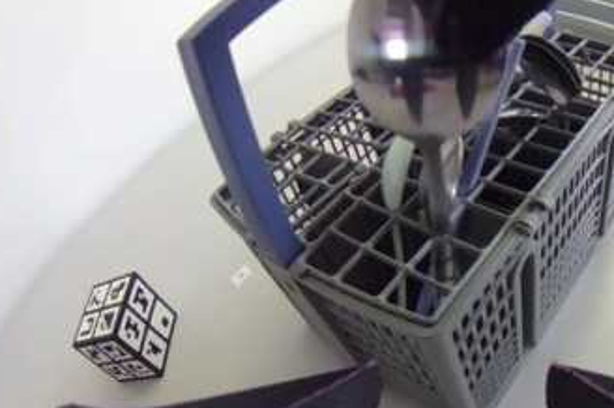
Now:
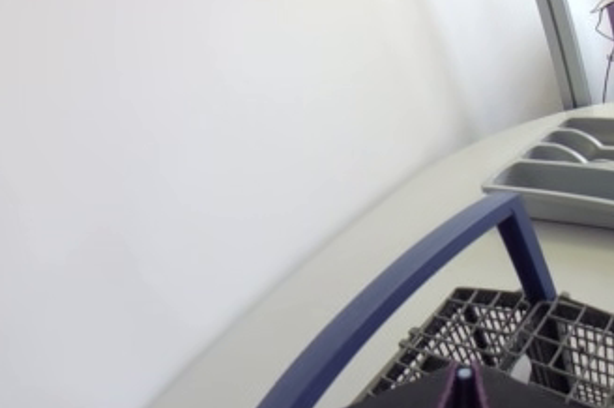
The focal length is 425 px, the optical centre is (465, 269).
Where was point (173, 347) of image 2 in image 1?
[125, 146]
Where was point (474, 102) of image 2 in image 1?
out of view
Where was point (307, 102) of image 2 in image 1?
out of view
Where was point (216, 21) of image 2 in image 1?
out of view
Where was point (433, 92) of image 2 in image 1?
out of view
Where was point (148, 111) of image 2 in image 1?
out of view
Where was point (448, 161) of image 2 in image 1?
out of view
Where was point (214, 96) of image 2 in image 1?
out of view
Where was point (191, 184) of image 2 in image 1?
out of view
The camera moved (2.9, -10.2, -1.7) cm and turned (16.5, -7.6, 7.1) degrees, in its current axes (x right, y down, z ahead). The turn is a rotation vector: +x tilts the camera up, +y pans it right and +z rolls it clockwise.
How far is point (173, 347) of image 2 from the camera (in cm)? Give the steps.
Match in image 1: (125, 146)
Lens distortion: too large to triangulate
Depth by eye ~ 56.6 cm
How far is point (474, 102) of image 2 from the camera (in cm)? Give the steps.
Match in image 1: out of view, so can't triangulate
Depth by eye ~ 103.8 cm
